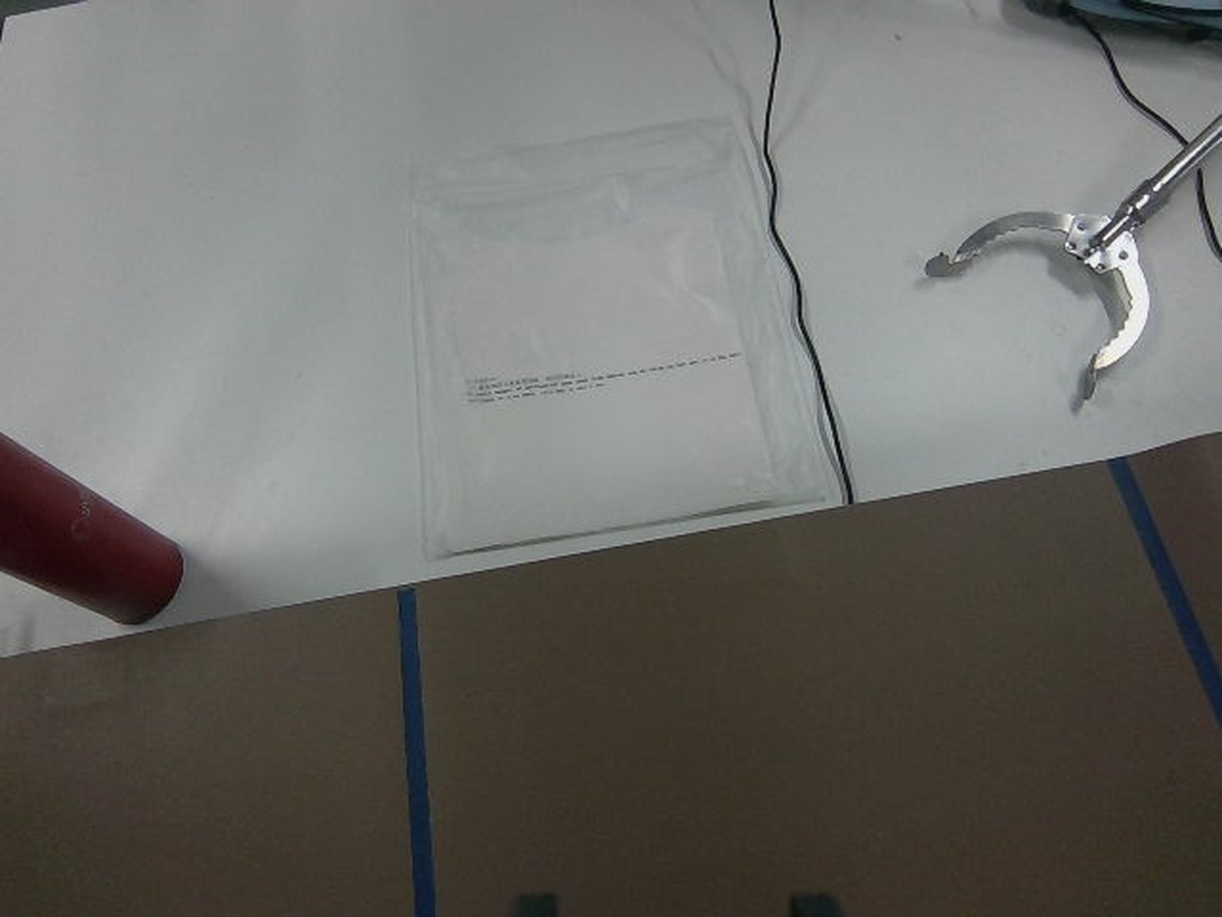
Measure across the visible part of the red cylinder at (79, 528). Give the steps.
Actual size ≈ 6.3 cm
Edge pixels: (41, 589), (100, 495)
Size in the image = √((100 − 41)² + (589 − 495)²) = 111 px
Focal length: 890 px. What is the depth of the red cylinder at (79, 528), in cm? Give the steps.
Depth = focal length × actual size ÷ size in the image = 890 × 6.3 ÷ 111 = 50.5 cm
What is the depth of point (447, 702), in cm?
46.4
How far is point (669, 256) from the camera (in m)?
0.694
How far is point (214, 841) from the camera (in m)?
0.445
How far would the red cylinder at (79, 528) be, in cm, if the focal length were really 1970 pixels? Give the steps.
Depth = focal length × actual size ÷ size in the image = 1970 × 6.3 ÷ 111 = 111.8 cm
